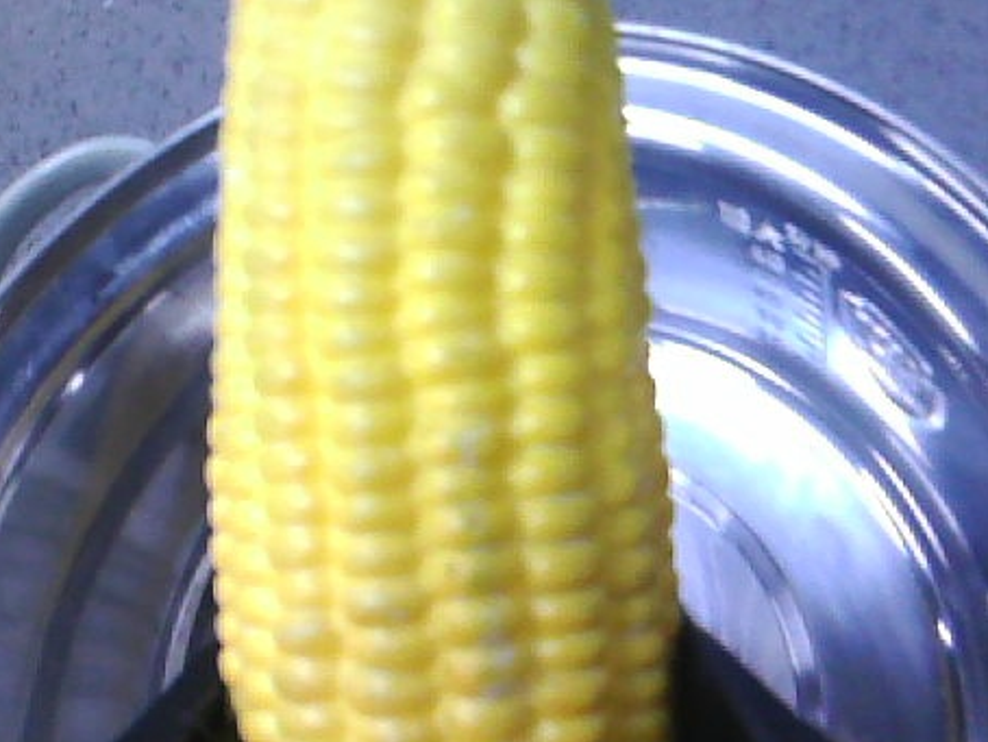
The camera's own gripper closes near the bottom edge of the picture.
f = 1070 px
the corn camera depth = 9 cm
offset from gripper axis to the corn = Left: 0 cm, then up: 3 cm
